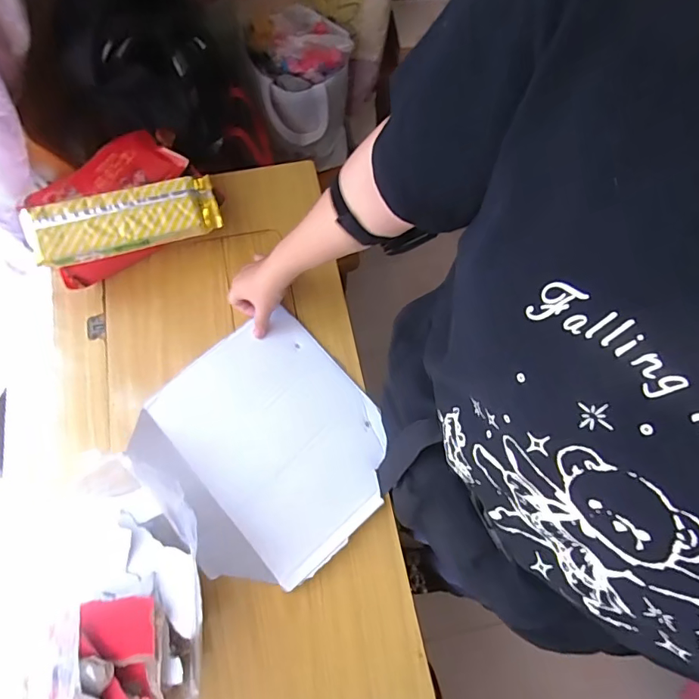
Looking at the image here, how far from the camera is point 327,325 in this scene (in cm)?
71.4

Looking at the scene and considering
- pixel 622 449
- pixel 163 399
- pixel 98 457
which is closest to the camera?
pixel 622 449

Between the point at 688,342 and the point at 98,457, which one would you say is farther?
the point at 98,457

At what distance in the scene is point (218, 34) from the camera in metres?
1.015

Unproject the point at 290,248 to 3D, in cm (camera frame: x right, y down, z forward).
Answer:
(-6.6, -11.4, 52.6)

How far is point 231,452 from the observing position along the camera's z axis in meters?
0.620

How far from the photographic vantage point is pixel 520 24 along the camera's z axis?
0.626 feet

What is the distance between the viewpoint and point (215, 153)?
83.3 cm

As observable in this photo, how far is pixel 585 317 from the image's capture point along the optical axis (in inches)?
7.73

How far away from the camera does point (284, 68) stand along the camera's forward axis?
36.27 inches

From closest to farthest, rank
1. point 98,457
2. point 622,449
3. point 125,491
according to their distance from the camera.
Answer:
point 622,449, point 98,457, point 125,491

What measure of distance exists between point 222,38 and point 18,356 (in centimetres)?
79.3

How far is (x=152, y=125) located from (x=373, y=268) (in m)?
0.429

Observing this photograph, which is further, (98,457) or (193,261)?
(193,261)

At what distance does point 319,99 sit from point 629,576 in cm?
98.5

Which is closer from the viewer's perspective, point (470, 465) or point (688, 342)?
point (688, 342)

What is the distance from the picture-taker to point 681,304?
0.172 m

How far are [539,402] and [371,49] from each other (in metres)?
1.129

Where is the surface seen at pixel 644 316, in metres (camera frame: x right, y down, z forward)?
(0.114, -0.013, 0.180)

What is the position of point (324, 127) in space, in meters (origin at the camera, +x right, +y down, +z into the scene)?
(-0.056, -0.488, 1.024)

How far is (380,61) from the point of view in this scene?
1126mm

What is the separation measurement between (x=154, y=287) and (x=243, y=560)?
16.42 inches

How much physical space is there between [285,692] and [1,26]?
3.062 feet
